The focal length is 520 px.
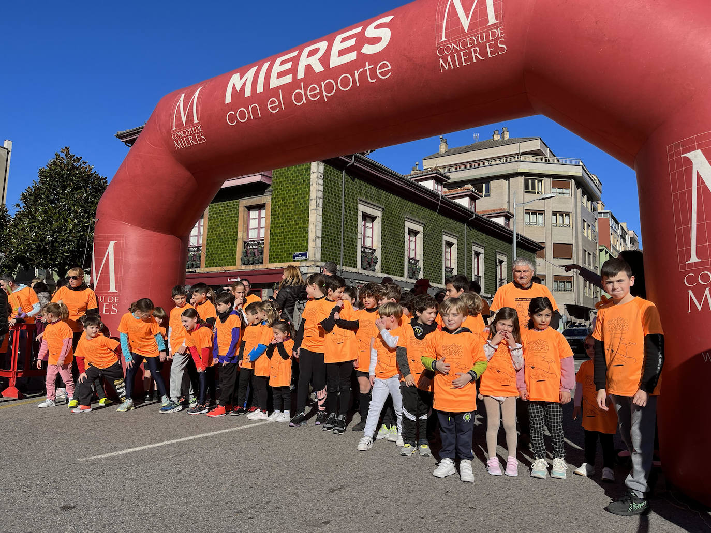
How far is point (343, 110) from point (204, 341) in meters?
3.55

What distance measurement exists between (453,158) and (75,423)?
51960 mm

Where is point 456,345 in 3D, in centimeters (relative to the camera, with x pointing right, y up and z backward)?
(85, -67, -434)

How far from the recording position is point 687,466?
11.1ft

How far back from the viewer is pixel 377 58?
5.16m

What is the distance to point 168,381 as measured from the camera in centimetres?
759

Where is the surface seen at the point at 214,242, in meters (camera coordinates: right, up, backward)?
(-5.21, 0.88, -19.08)

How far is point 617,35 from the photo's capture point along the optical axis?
387cm

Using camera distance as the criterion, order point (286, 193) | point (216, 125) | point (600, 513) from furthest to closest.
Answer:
point (286, 193)
point (216, 125)
point (600, 513)

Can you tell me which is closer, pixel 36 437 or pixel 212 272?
pixel 36 437

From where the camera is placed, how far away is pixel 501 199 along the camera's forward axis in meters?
47.1

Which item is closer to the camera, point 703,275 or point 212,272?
point 703,275

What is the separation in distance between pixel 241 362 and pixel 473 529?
4.17 meters

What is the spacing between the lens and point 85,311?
7457mm

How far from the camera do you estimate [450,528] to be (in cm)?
303

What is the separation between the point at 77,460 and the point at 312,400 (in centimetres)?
407

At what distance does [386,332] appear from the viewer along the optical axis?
528 centimetres

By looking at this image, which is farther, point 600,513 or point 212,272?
point 212,272

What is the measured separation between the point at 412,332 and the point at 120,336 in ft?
13.7

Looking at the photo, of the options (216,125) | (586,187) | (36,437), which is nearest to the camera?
(36,437)

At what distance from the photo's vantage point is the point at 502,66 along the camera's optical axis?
4637 millimetres

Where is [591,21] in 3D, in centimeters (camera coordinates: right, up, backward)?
(183, 190, -399)

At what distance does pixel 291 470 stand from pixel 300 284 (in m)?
3.63
